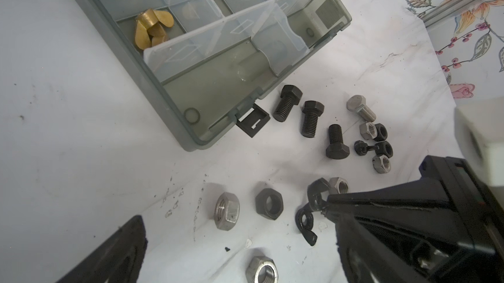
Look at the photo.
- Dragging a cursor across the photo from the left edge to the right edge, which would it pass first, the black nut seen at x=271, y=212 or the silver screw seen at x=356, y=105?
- the black nut
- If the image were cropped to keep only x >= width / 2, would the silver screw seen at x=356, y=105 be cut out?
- no
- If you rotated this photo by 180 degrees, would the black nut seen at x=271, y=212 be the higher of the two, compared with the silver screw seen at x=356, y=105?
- yes
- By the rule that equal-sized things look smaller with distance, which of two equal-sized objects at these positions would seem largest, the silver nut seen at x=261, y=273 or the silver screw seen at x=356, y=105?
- the silver nut
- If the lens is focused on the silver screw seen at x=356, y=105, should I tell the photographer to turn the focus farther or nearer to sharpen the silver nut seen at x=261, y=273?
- nearer
